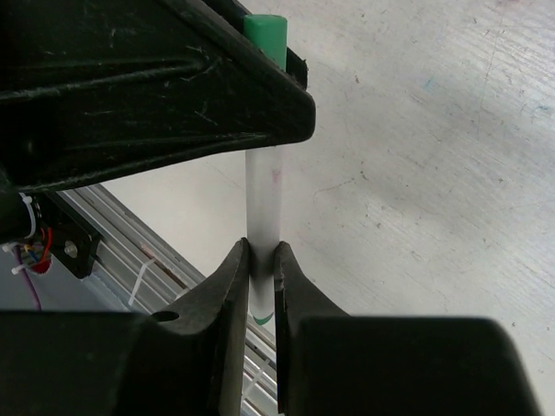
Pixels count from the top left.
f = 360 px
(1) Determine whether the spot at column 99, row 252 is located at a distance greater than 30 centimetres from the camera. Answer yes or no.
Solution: Yes.
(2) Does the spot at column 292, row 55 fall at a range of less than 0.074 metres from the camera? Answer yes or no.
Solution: No.
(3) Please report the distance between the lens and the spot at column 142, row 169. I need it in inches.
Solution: Its depth is about 3.8 inches.
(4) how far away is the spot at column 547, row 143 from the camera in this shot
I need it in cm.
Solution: It's about 17.7 centimetres away.
